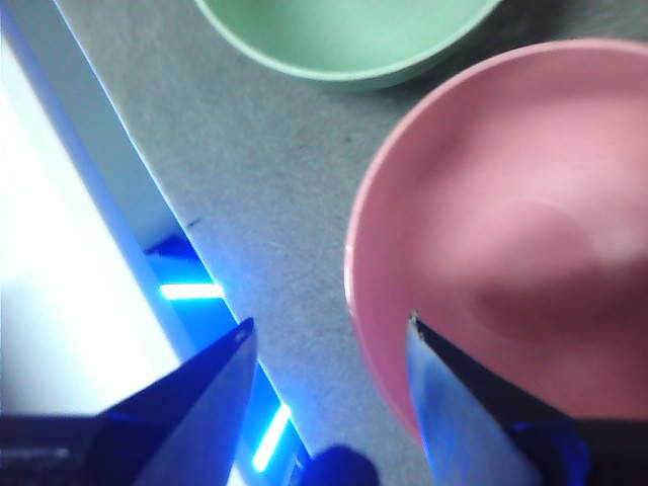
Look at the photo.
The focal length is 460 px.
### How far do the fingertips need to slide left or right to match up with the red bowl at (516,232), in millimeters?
Probably 89 mm right.

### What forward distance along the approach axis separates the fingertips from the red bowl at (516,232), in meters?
The red bowl at (516,232) is 0.104 m ahead.

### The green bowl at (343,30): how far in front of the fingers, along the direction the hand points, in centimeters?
16.4 cm.

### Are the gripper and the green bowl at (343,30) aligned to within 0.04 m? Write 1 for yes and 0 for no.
0

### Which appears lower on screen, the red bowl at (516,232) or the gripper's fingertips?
In the image, the gripper's fingertips appear lower than the red bowl at (516,232).

